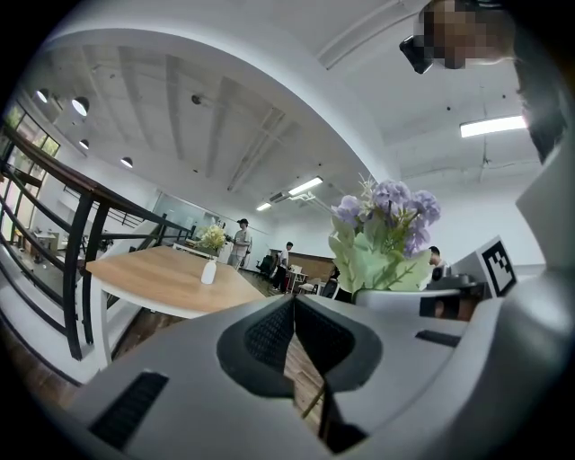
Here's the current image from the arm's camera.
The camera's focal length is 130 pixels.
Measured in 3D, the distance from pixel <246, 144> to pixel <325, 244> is 3.70 m.
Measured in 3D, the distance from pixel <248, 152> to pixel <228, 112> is 1.21 m.
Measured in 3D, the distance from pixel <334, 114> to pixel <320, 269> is 3.93 m.
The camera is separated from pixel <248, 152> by 3.34 m.
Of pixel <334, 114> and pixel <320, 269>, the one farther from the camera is pixel <320, 269>.
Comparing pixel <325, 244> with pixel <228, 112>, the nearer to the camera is pixel <228, 112>.
